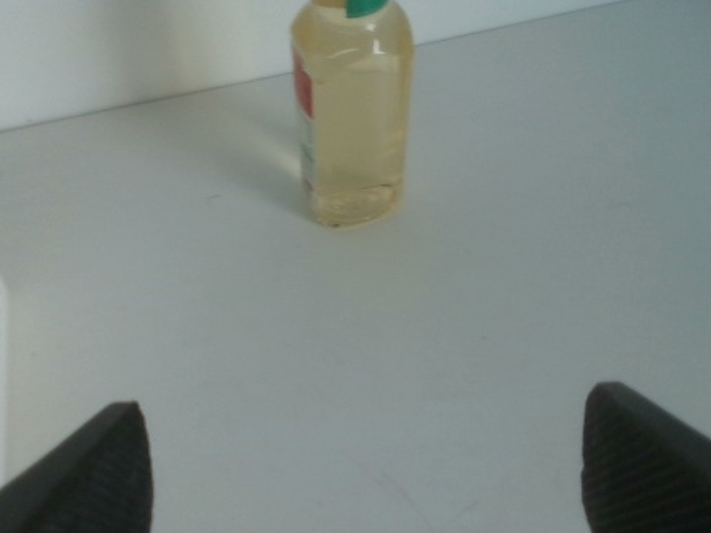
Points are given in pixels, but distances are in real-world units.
| distance between the spot at pixel column 286, row 347 and the spot at pixel column 128, row 163 | 0.200 meters. |
| the spot at pixel column 571, row 320 observed depth | 0.406 meters. |
| the spot at pixel column 286, row 347 z distance from camera | 0.396 meters. |
